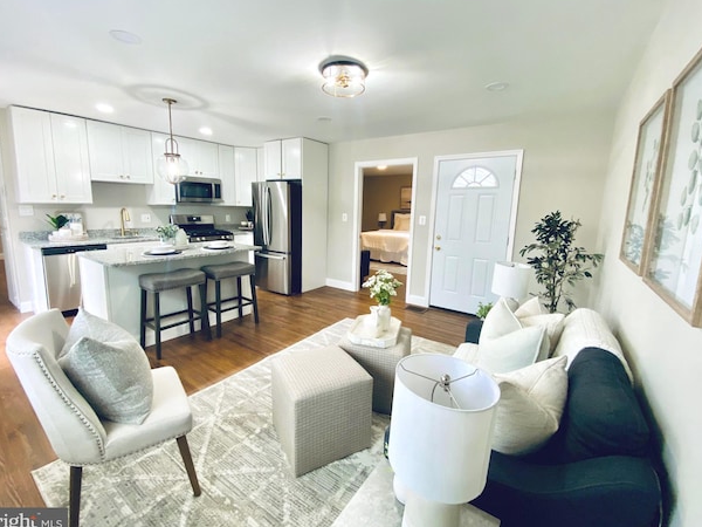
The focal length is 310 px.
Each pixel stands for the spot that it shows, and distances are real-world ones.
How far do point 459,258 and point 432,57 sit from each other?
8.42ft

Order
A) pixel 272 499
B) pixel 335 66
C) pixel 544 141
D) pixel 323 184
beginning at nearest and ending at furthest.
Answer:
pixel 272 499 < pixel 335 66 < pixel 544 141 < pixel 323 184

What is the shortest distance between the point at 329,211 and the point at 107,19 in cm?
372

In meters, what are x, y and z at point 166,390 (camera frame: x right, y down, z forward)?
(-0.92, 0.63, 1.58)

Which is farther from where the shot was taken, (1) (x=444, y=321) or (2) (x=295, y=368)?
(1) (x=444, y=321)

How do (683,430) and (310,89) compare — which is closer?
(683,430)

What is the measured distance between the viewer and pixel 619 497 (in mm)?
791

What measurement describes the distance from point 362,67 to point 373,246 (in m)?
5.19

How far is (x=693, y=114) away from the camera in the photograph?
3.44ft

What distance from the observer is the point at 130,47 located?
2031mm

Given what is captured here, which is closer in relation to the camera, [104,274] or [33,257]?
[104,274]

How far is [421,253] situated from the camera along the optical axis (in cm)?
444

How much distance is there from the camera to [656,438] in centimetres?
103

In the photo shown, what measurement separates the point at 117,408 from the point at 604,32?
10.3 feet

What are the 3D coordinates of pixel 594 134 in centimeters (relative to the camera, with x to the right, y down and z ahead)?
(249, -133, 315)

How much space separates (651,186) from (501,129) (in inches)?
98.3

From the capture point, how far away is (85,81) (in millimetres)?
2624

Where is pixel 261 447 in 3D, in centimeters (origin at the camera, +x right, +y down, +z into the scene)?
(-53, 108, 187)

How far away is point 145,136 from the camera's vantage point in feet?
14.4

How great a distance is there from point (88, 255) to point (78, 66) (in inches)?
61.6

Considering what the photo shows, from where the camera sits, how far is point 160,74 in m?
2.46

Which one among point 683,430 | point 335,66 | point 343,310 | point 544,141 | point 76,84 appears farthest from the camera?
point 343,310

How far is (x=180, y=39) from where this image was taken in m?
1.93
